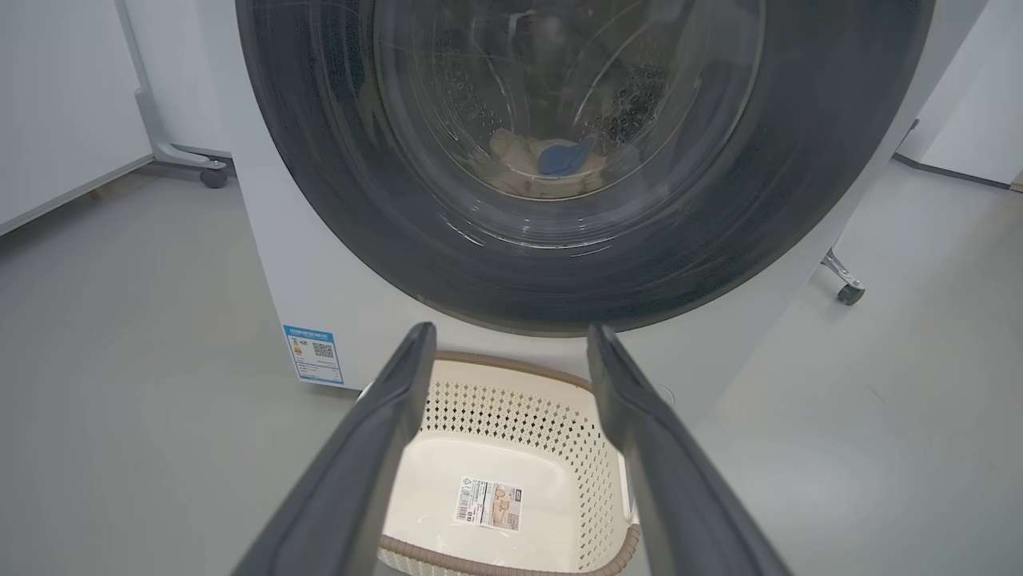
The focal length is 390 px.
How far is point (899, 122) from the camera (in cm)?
30.6
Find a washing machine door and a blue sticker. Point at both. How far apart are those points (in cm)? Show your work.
Washing machine door: pixel (799, 200), depth ≈ 31.9 cm
Blue sticker: pixel (313, 354), depth ≈ 53.9 cm
Difference across the image ≈ 54.3 cm
Depth difference = 53.9 - 31.9 = 22.0 cm
Total distance = √(difference across the image² + depth difference²) = √(54.3² + 22.0²) = 58.6 cm
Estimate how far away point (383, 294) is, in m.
0.459
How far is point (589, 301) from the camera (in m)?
0.396
